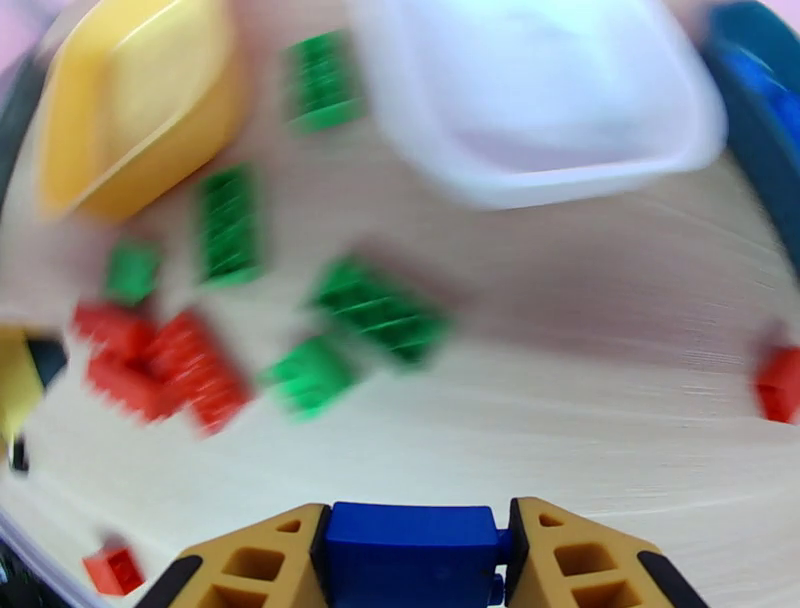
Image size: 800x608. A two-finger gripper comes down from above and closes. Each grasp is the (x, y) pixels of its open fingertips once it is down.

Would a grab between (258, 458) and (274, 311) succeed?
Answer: No

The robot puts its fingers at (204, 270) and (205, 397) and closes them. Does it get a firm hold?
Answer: No

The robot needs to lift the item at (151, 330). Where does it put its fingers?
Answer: [[153, 432], [160, 301]]

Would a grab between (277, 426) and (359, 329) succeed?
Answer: No

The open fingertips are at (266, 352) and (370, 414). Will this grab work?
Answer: Yes

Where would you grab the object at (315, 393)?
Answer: [[273, 332], [363, 428]]

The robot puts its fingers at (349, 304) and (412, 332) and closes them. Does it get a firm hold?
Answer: No

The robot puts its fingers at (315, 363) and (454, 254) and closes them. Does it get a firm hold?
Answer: No

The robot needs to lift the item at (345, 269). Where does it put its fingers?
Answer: [[305, 279], [461, 358]]

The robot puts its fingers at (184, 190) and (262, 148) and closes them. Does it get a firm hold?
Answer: No

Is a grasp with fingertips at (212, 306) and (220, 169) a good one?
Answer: No

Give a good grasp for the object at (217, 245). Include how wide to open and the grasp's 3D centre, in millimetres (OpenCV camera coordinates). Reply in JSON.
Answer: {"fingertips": [[195, 242], [281, 222]], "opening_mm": 57, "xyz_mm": [-100, -47, 221]}

